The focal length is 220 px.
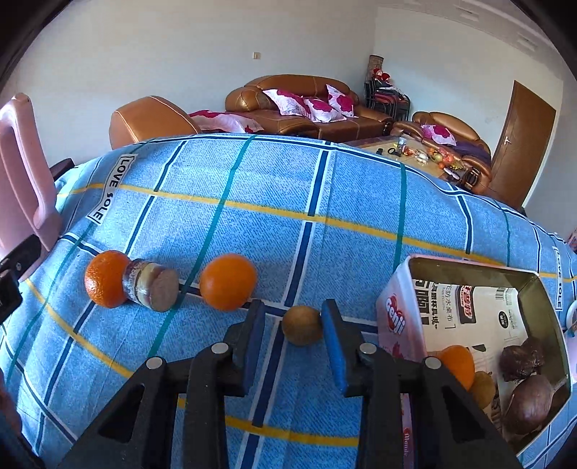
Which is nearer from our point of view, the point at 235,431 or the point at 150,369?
the point at 150,369

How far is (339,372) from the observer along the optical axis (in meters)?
0.07

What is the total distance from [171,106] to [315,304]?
1.10 metres

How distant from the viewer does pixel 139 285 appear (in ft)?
0.39

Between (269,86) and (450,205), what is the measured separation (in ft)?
7.93

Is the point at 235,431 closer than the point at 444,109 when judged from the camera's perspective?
Yes

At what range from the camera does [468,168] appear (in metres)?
2.01

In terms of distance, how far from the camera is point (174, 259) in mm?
168

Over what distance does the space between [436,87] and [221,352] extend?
4.32m

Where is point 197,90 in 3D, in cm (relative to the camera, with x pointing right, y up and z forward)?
(-92.4, 156.0, 162.5)

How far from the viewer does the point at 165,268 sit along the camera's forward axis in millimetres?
133

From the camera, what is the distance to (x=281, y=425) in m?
0.09

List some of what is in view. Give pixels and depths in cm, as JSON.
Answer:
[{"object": "small brown fruit", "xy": [301, 325], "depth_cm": 11.1}, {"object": "small round snack cake", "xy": [152, 288], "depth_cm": 12.0}, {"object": "tin box", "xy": [404, 314], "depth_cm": 10.8}, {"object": "cloth-covered table", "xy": [325, 202], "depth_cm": 18.3}]

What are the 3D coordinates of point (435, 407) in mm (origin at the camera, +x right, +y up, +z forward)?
(43, -47, 42)

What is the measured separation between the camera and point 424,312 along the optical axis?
14.2 cm

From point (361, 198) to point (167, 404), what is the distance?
0.626 feet

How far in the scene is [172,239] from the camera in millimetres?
175

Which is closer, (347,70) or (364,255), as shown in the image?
(364,255)
